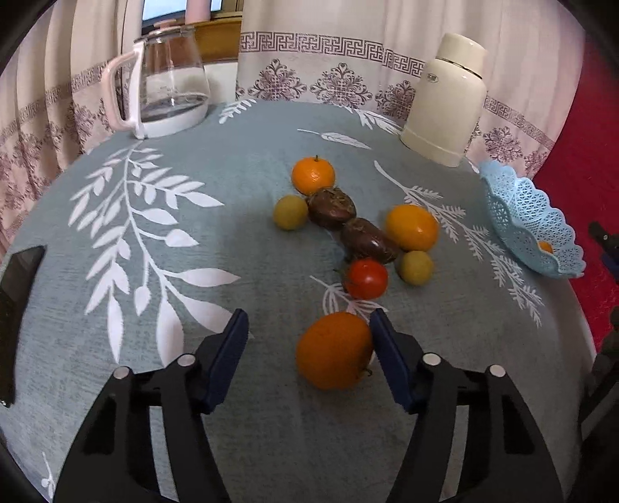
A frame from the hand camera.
**Question:** The spot at [192, 357] — depth?
**Answer:** The photo places the spot at [192, 357] at a depth of 6.8 centimeters.

**Question:** I want to know how far the spot at [235, 130] is from the spot at [197, 317].
**Answer:** The distance from the spot at [235, 130] to the spot at [197, 317] is 29.2 centimeters.

**Question:** Is the spot at [235, 130] nearer to the point the photo was taken from than the spot at [403, 355]?
**Answer:** No.

